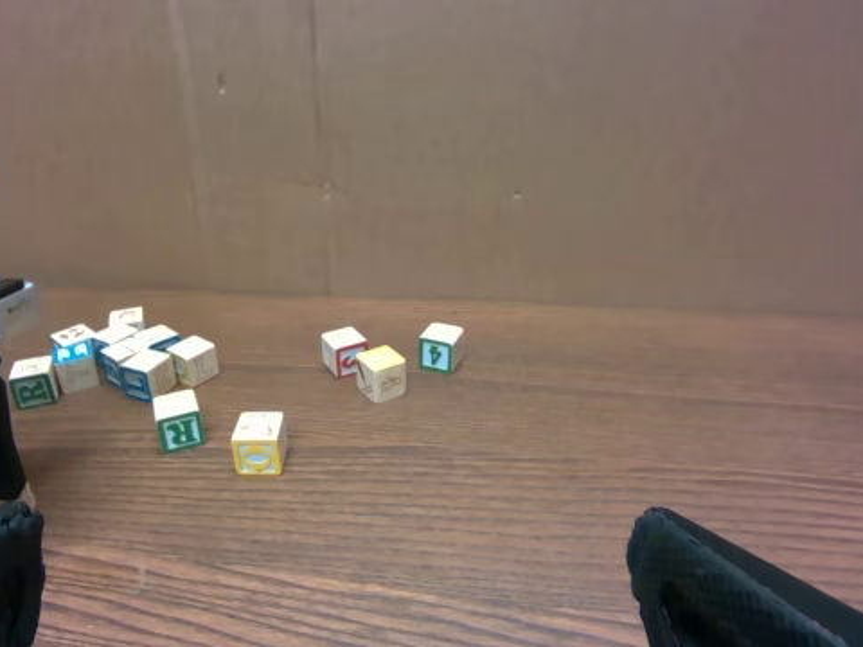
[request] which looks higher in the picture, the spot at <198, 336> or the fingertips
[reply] the spot at <198, 336>
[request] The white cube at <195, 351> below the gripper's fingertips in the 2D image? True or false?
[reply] false
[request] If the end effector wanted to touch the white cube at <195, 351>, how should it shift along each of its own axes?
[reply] 5.2 inches left / 6.0 inches down / 14.1 inches forward
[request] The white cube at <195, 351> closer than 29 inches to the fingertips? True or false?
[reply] true
